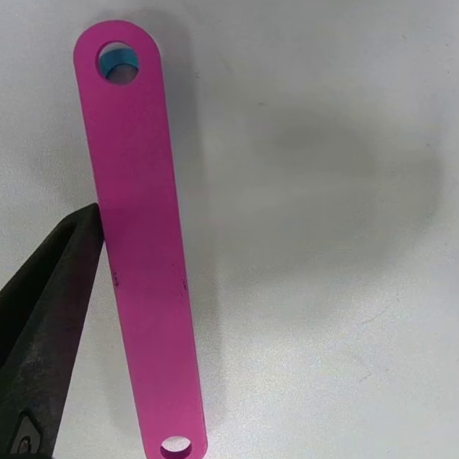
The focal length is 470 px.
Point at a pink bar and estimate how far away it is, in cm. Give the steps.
Pixel: (124, 114)
Opposite edges: (106, 251), (181, 239)
Apparent size = sqrt((181 - 106)^2 + (251 - 239)^2) = 76 px
Real size: about 2.0 cm
Distance = focal length * real size / apparent size = 470 * 2.0 / 76 = 12.4 cm
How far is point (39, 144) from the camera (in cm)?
12.0
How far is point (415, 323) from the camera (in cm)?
15.9
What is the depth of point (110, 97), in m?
0.112
